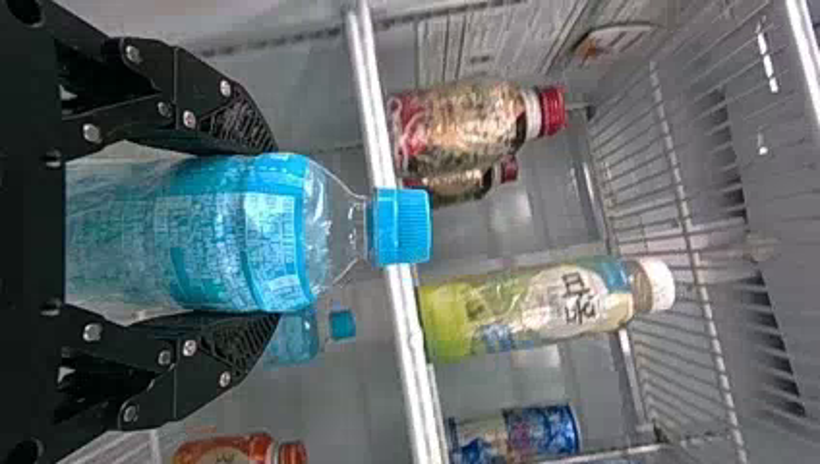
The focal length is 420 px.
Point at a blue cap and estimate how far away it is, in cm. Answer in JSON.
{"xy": [403, 229], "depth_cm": 17.6}
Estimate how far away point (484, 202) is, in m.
0.621
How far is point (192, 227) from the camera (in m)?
0.149
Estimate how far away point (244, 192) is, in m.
0.149
